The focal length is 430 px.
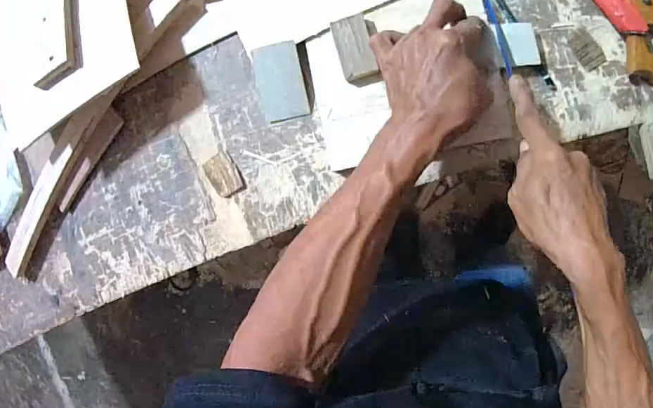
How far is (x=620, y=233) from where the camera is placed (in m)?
1.163

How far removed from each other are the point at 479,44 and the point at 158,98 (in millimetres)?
334

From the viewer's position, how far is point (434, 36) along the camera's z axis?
312 mm

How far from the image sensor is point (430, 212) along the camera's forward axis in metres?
1.243

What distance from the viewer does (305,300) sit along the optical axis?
0.274m

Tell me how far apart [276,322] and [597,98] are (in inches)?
14.85

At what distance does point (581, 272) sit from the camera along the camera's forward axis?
262 millimetres

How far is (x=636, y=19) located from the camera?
32.8 cm

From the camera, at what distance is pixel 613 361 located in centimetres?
24.5

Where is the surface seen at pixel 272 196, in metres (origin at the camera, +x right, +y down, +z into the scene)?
(-0.054, -0.009, 0.435)

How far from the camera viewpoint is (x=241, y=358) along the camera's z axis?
10.73 inches

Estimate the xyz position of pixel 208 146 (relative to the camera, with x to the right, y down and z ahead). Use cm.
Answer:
(-12.5, -6.2, 44.3)

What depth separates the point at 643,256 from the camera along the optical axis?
3.786 ft

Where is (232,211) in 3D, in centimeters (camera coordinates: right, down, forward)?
(-9.8, 0.6, 44.2)

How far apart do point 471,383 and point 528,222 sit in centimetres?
15.6

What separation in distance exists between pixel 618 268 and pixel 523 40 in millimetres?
235

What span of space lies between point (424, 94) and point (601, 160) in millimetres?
1163
